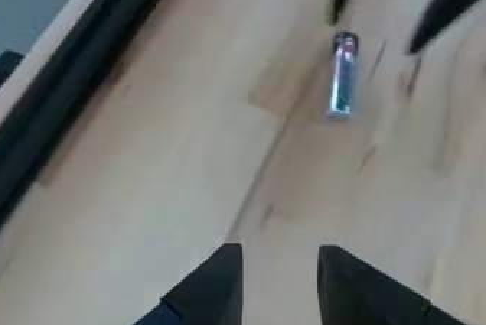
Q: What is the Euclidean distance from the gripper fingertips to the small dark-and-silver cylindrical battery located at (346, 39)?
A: 0.181 m
